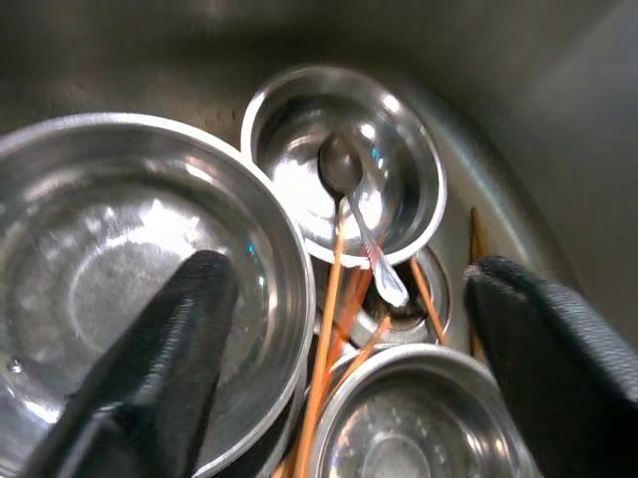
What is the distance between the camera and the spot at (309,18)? 27 centimeters.
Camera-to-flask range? Flask not visible.
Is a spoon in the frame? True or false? True.
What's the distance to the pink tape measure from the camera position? No pink tape measure in this image.
